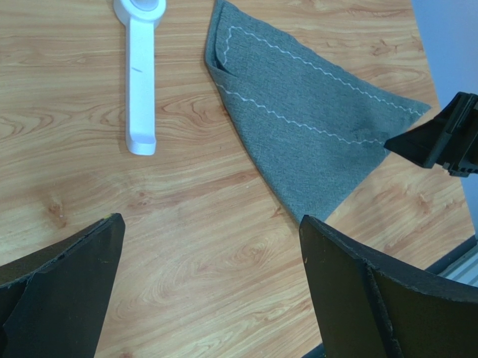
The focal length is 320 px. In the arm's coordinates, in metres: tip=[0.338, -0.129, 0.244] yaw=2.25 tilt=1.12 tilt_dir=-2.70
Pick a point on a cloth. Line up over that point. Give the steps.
Cloth: pixel (315, 118)
Going straight down, the gripper lands at: (117, 234)
Error right in the image ~ 0.296 m
Error up in the image ~ 0.189 m
Image right, in the arm's axes = (cos(yaw), sin(yaw)) = (cos(2.25), sin(2.25)) = (-0.628, 0.778)
Image up, in the arm's axes = (-sin(yaw), cos(yaw)) = (-0.778, -0.628)
Move = error right * image right + error up * image up = 0.296 * (-0.628, 0.778) + 0.189 * (-0.778, -0.628) = (-0.333, 0.112) m
Goal = tip + move = (0.338, -0.129) + (-0.333, 0.112) = (0.005, -0.017) m
Distance to move = sqrt((-0.333)**2 + 0.112**2) = 0.351 m
Lined up before moving (within 0.02 m)? 0.351 >= 0.02, so no
